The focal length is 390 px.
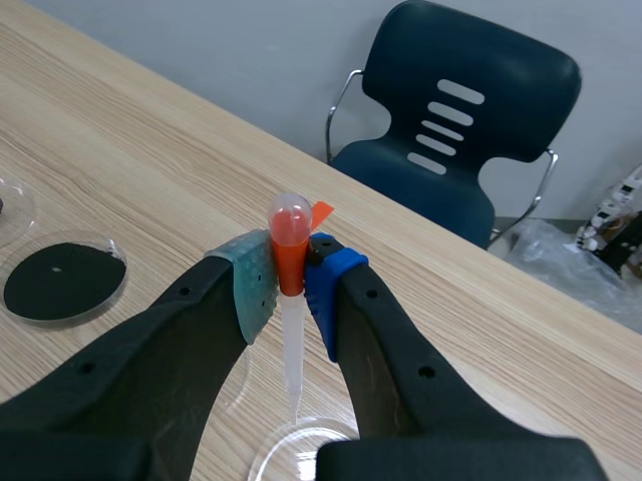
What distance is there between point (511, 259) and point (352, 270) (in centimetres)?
158.3

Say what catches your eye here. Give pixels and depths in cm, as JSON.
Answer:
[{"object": "dropper", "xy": [292, 341], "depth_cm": 12.6}]

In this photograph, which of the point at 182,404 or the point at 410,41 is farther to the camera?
the point at 410,41

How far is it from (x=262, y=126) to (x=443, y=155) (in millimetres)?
528

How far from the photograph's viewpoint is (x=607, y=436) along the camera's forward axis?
1.029 ft

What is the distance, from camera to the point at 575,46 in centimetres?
110.2

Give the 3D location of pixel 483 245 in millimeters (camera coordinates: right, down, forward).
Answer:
(365, 15, 917)

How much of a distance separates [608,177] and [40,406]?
183.9 centimetres

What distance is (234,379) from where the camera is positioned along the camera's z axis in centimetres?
28.6

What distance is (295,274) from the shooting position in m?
0.108

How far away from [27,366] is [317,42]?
0.941m

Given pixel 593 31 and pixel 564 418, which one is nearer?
pixel 564 418

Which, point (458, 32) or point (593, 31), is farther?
point (593, 31)

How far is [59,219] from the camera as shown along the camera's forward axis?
352 millimetres

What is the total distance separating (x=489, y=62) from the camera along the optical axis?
2.729 ft

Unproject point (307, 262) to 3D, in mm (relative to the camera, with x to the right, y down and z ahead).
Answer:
(-5, 6, 105)

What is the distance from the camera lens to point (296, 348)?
13.0cm

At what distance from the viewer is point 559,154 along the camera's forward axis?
4.628 ft
